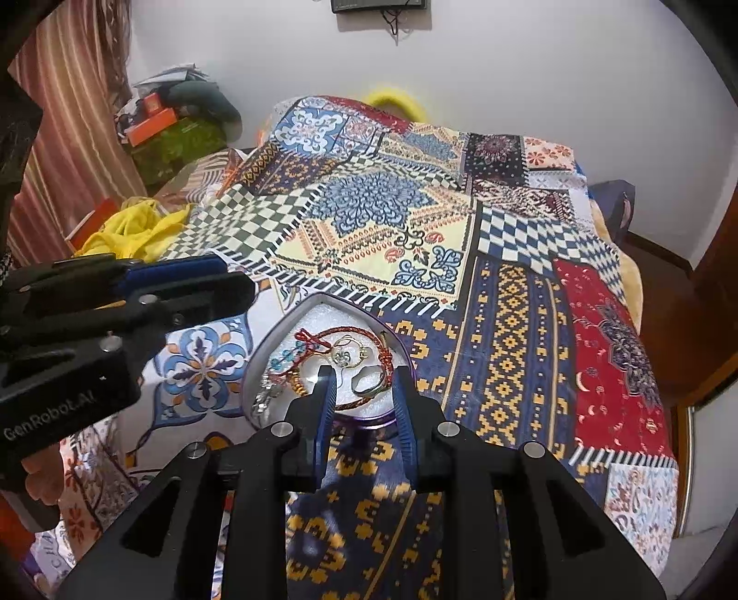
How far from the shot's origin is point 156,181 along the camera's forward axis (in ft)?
4.145

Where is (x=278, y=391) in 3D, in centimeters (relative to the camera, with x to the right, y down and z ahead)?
(-4.8, 5.0, 15.8)

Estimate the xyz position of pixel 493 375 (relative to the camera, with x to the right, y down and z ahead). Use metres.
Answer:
(0.086, 0.045, 0.167)

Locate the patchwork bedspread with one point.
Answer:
(392, 217)

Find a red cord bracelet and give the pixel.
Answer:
[351, 331]

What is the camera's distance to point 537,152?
1.500 ft

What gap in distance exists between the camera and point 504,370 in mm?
167

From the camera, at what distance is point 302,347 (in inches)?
7.05

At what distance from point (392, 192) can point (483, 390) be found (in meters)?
0.223

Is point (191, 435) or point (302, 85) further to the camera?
point (302, 85)

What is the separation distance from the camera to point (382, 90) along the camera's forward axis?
1046mm

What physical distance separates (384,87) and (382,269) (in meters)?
1.257

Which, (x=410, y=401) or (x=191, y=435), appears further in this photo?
(x=191, y=435)

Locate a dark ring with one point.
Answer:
(367,383)

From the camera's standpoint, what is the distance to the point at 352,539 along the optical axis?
11.4 centimetres

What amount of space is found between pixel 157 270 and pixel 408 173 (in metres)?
0.443

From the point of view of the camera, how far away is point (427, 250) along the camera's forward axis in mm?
241

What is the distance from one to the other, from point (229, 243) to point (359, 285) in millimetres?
139

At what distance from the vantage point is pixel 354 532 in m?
0.117

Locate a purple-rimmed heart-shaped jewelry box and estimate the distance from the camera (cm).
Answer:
(258, 365), 17.0 cm
